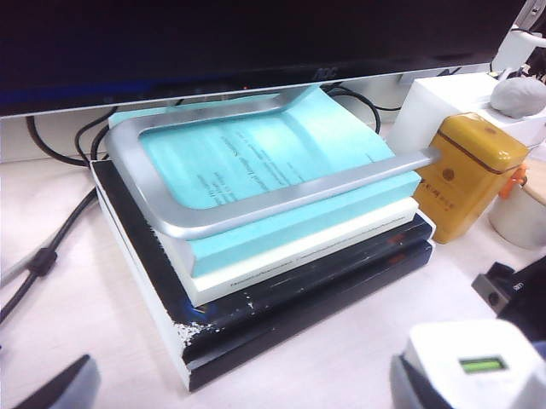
Centering the tool tip on the charger @ (469, 364) calls for a sideways translation of six centimetres to the right.
The fingertips would come level with the silver monitor stand @ (256, 214) after a forward move of nineteen centimetres.
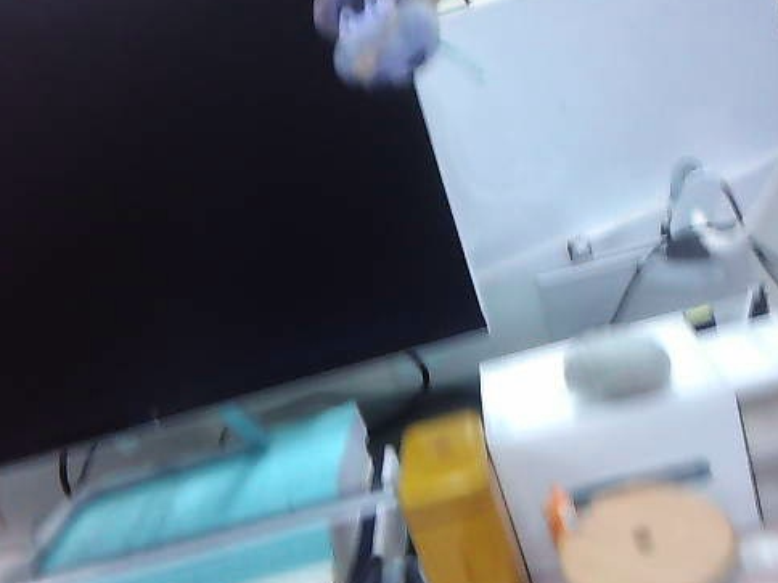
The fingertips would come level with the yellow tin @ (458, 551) after a forward move of twenty-five centimetres.
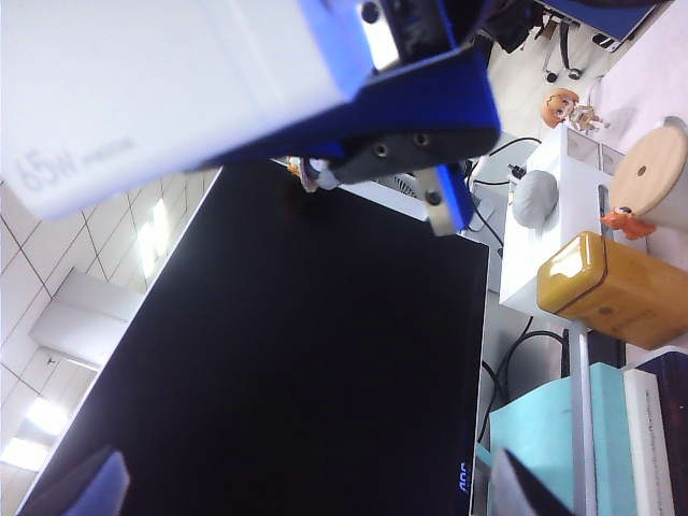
The fingertips would come level with the monitor @ (289, 354) after a forward move of twenty-seven centimetres.
